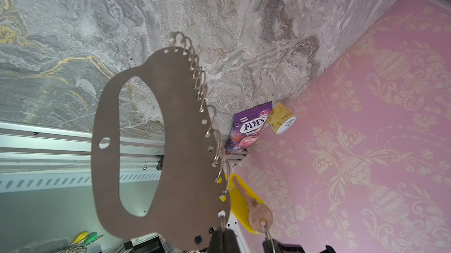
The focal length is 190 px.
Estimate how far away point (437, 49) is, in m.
0.544
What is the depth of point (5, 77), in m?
0.188
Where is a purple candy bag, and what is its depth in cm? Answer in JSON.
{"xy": [250, 120], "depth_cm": 52.9}
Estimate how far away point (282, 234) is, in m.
0.690
